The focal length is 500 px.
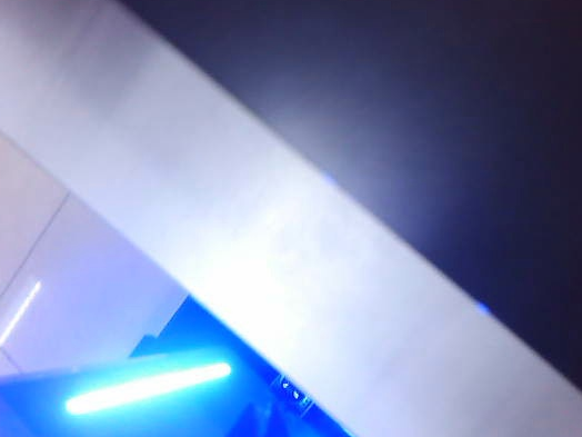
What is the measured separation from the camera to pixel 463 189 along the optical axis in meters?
0.116

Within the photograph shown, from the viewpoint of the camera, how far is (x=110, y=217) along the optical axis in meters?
0.235

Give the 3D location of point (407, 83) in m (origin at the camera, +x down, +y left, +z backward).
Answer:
(-0.032, -0.028, -0.121)

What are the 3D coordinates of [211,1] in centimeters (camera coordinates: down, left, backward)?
(-6.0, 2.2, -14.0)

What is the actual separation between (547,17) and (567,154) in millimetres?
31

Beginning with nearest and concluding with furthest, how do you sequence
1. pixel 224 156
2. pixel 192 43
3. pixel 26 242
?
1. pixel 192 43
2. pixel 224 156
3. pixel 26 242

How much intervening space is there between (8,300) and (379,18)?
1.175m

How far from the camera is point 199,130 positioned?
0.222 meters

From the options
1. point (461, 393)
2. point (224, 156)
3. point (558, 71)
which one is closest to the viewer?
point (558, 71)

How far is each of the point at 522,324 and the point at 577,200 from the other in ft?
0.096

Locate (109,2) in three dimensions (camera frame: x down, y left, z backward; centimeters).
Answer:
(-10.1, 8.5, -24.0)

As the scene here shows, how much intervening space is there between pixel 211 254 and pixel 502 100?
0.139 m

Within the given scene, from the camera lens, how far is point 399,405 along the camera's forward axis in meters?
0.189

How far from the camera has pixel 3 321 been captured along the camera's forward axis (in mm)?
1097

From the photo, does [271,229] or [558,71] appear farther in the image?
[271,229]

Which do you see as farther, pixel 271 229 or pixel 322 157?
pixel 271 229

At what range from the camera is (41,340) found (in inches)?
41.44

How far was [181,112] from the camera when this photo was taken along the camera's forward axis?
22.5cm

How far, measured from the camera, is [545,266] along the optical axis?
4.31 inches

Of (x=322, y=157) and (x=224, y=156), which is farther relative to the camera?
(x=224, y=156)

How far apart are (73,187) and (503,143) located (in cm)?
19.8

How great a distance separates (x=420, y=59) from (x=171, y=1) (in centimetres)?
7.4

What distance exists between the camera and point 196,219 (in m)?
0.220
